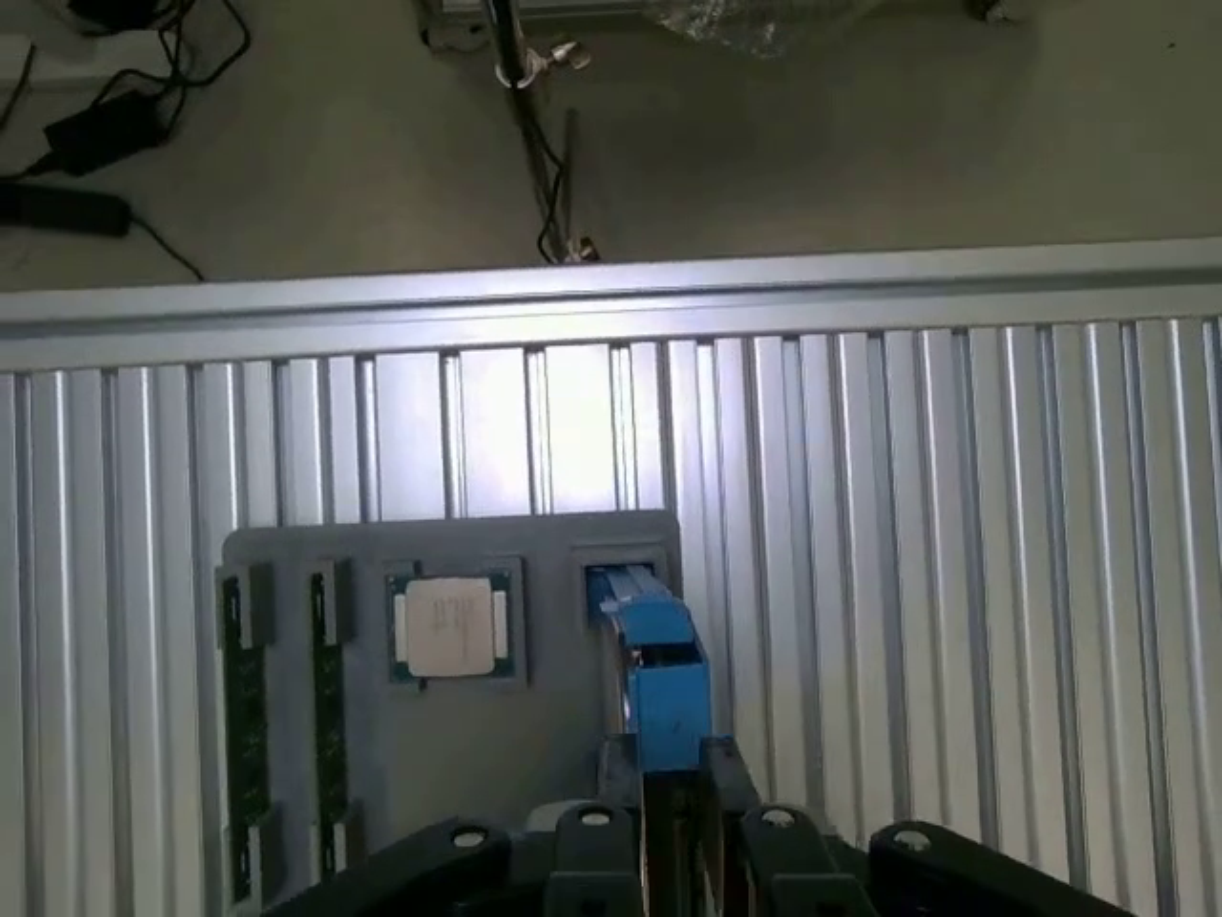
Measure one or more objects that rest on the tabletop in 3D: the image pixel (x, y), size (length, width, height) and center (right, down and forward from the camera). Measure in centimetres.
1. gray plastic tray: [499, 751]; [19.7, 15.9, 1.6]; [-6.6, 10.5, 33.4] cm

